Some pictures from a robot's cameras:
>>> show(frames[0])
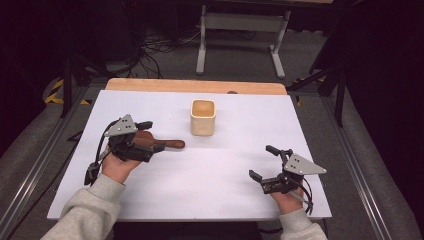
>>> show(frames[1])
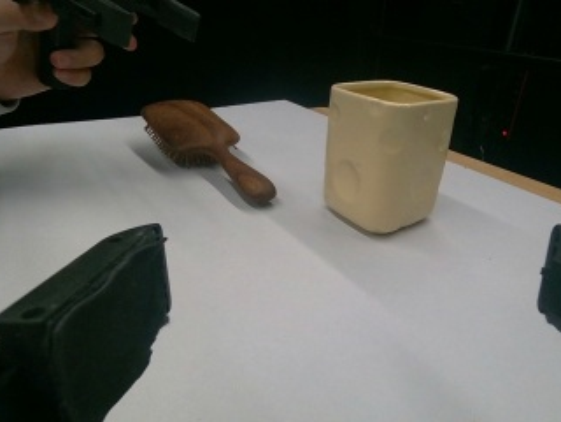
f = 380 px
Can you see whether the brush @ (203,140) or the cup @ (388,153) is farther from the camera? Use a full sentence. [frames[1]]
Measured from the camera, the farther of the brush @ (203,140) and the cup @ (388,153) is the brush.
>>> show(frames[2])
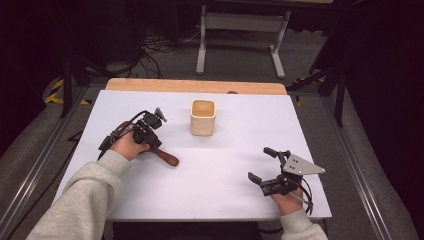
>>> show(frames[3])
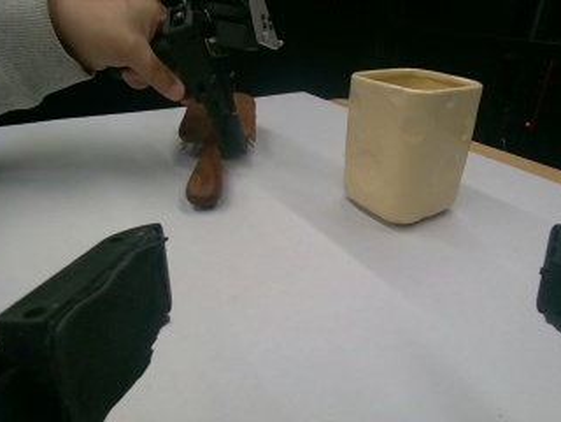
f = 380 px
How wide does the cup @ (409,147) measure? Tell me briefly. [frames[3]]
The cup @ (409,147) has a width of 9.8 centimetres.
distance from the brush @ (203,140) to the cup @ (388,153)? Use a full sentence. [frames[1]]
The real-world distance between the brush @ (203,140) and the cup @ (388,153) is approximately 21.6 centimetres.
